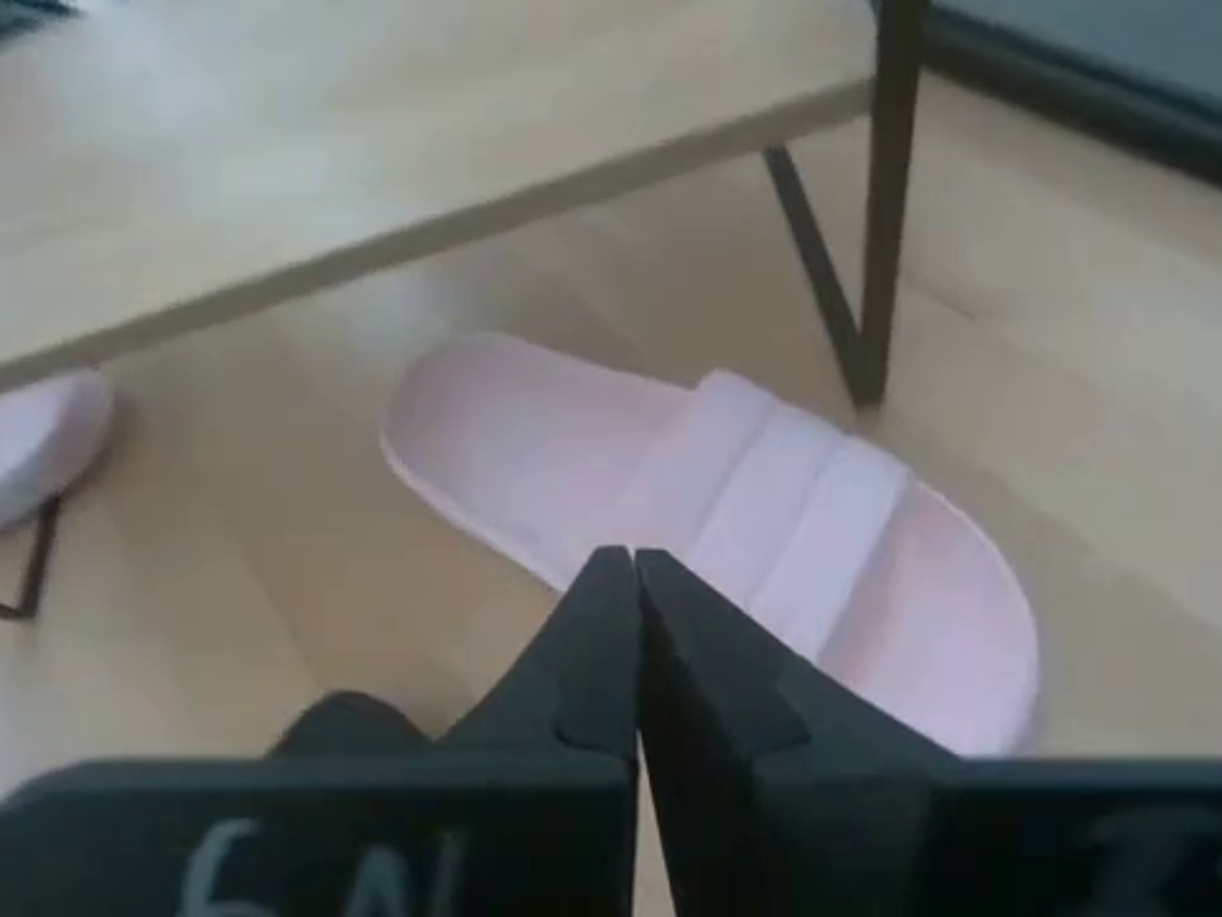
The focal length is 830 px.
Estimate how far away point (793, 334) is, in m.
0.332
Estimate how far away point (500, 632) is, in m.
0.310
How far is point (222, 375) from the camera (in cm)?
43.2
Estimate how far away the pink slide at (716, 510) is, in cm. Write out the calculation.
Actual size ≈ 24.7 cm
Opposite edges: (402, 383), (1034, 640)
Size in pixels = √((1034 - 402)² + (640 - 383)²) = 682 px
Depth = focal length × actual size / size in pixels = 830 × 24.7 / 682 = 30.1 cm
